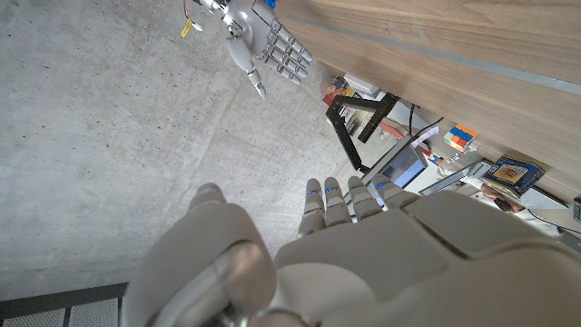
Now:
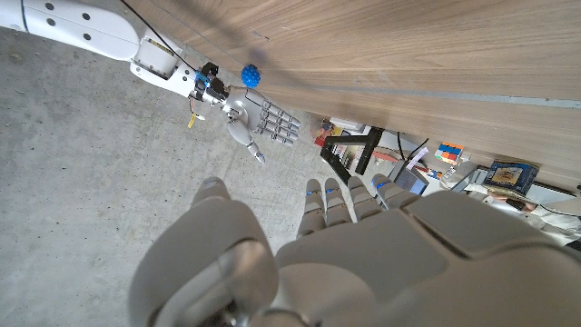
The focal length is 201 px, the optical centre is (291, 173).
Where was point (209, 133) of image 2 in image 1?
[211, 63]
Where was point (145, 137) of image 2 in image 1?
[139, 52]
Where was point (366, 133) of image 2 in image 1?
[379, 99]
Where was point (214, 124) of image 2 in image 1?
[217, 53]
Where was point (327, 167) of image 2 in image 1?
[330, 129]
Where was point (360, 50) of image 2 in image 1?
out of view
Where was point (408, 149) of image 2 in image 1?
[418, 127]
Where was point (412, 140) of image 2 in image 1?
[425, 117]
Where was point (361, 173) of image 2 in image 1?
[364, 140]
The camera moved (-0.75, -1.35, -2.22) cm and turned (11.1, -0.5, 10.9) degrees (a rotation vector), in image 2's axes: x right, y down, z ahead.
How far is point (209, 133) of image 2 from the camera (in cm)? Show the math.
Same point in image 1: (211, 63)
Lens distortion: small, but non-square pixels can throw off triangulation
Estimated depth ~ 91.4 cm
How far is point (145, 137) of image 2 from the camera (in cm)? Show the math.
Same point in image 1: (139, 52)
Lens distortion: small, but non-square pixels can throw off triangulation
Estimated depth ~ 77.9 cm
